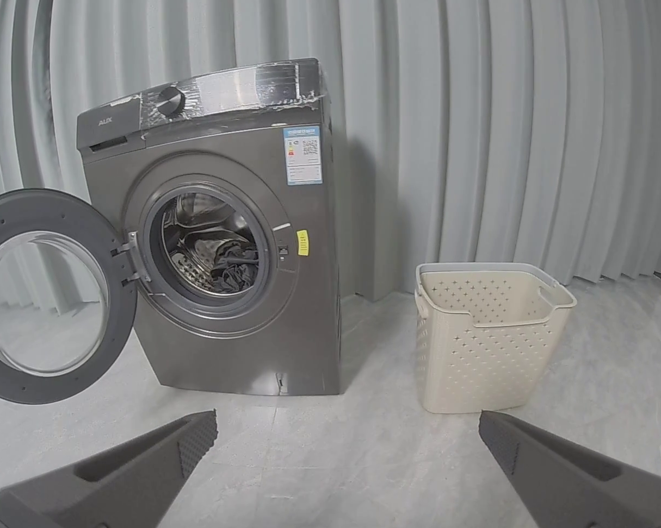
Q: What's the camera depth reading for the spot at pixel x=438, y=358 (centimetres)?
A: 60.9 centimetres
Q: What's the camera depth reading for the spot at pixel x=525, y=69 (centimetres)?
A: 84.7 centimetres
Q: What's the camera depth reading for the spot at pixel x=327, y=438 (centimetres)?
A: 65.2 centimetres
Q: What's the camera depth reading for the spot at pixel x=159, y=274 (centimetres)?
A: 64.9 centimetres
